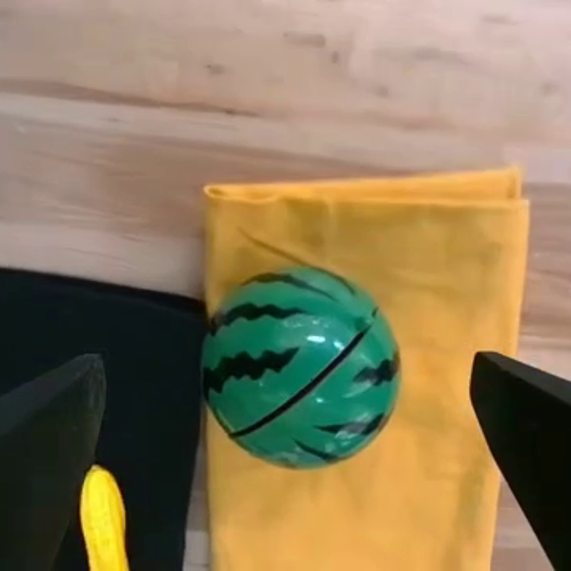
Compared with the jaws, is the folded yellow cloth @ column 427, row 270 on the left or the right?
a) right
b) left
a
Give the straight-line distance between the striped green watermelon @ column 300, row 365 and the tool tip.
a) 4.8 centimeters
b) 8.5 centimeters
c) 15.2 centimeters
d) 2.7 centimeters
d
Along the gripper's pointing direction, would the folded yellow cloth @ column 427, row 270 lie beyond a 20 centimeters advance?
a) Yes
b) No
b
